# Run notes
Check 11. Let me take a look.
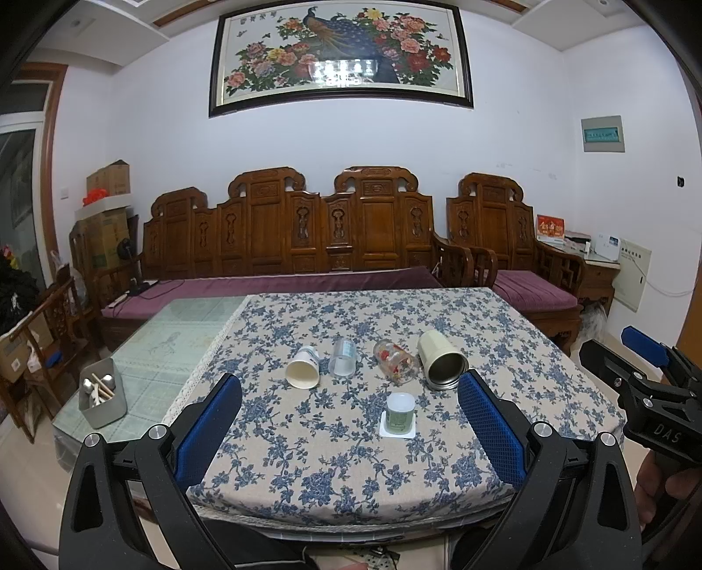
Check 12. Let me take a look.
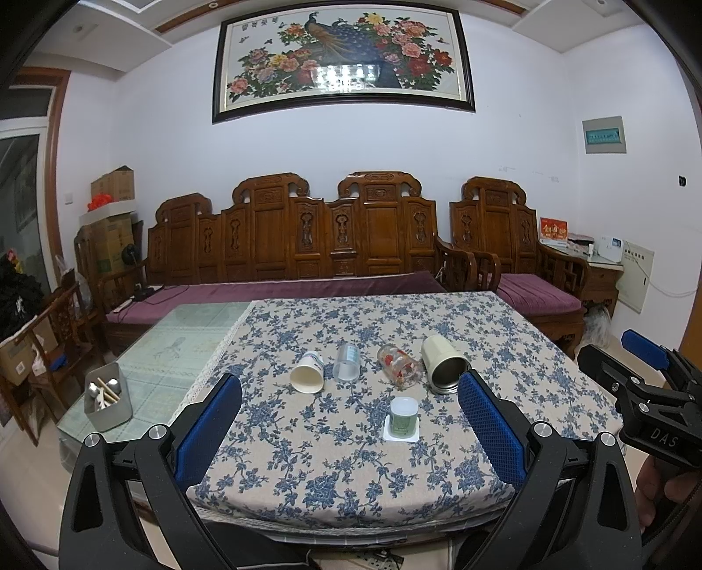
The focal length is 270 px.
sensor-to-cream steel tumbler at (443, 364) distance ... 0.53 metres
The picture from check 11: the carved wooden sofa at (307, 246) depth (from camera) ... 1.65 metres
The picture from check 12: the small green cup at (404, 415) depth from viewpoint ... 0.40 metres
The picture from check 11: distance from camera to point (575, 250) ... 1.36 metres
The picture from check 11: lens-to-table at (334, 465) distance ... 0.36 metres
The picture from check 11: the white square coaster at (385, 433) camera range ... 0.42 metres
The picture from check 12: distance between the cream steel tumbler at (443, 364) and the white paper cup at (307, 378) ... 0.28 metres
